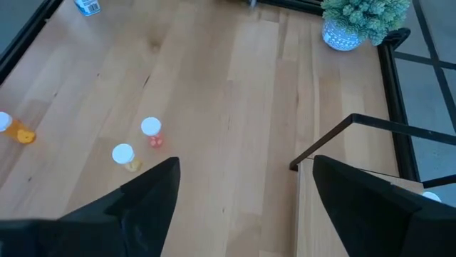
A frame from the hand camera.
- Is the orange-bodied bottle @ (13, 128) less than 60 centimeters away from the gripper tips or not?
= yes
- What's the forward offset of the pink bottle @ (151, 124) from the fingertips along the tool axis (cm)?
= 21.3
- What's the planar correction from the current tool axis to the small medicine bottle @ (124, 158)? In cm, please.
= left by 14.6 and down by 8.8
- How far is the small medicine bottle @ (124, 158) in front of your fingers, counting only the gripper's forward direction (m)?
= 0.174
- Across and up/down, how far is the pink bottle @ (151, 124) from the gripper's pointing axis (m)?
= left by 0.119 and down by 0.055
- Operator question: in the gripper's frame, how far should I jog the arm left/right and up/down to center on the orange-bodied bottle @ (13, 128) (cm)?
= left by 31.1 and down by 5.9
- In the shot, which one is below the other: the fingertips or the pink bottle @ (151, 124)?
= the fingertips
